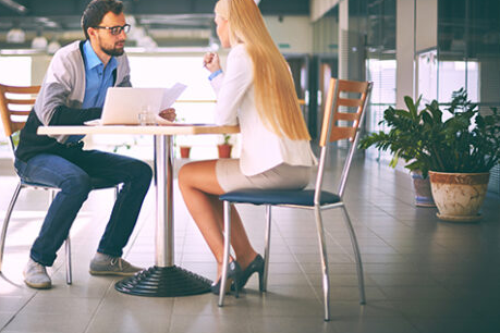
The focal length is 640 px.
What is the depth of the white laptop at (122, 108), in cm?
248.2
